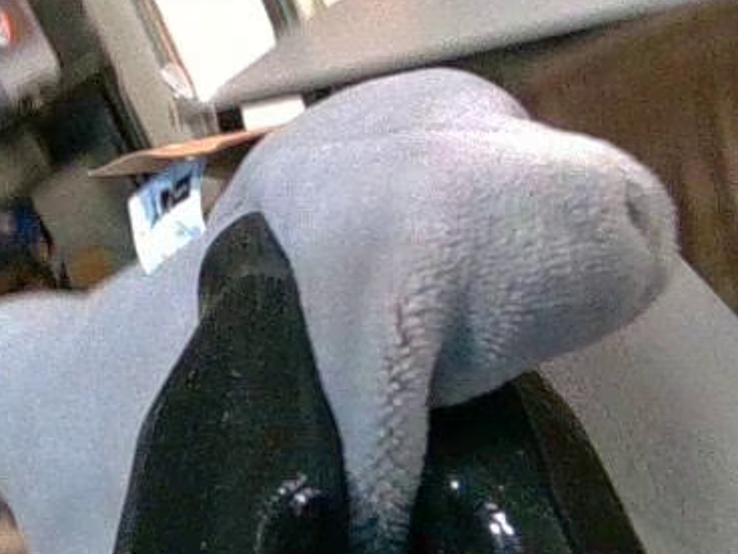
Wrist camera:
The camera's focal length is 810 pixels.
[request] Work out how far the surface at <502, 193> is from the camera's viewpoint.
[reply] Roughly 2.5 inches
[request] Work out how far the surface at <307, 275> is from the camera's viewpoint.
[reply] Roughly 2.8 inches
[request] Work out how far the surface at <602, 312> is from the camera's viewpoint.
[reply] Roughly 2.5 inches
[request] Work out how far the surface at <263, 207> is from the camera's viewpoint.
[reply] Roughly 3.5 inches
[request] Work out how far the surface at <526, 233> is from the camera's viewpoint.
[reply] Roughly 2.4 inches
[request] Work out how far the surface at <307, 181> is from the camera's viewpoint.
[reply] Roughly 3.1 inches
